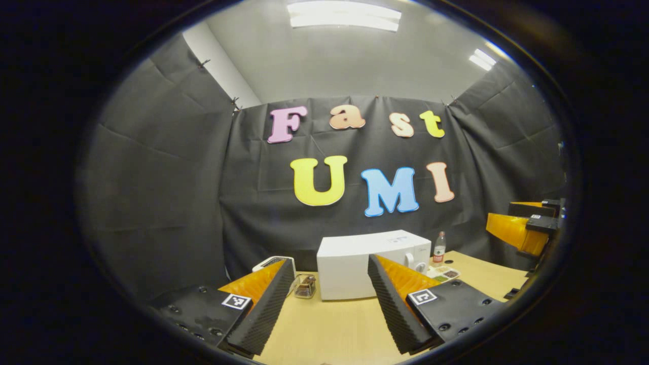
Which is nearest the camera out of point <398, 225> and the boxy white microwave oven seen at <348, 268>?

The boxy white microwave oven seen at <348, 268>.

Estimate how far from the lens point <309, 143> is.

105.9 cm.

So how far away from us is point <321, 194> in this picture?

94.6 cm.

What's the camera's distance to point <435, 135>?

103.5 cm.

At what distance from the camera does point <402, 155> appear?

100.0 cm.

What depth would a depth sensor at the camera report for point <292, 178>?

97.6 cm.

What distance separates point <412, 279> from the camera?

8.3 cm.

